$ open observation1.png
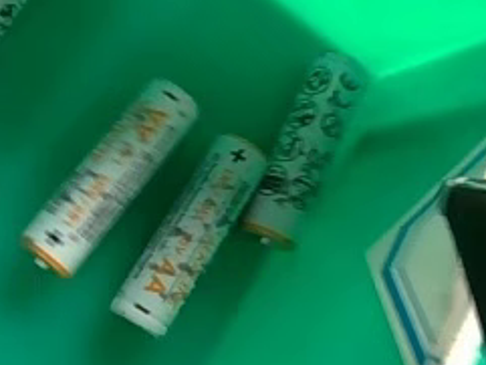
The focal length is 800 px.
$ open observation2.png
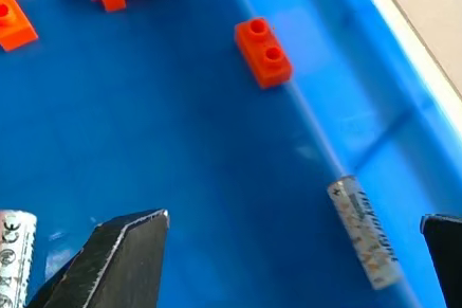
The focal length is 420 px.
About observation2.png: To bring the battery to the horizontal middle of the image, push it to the left.
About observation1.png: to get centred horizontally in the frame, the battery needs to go right.
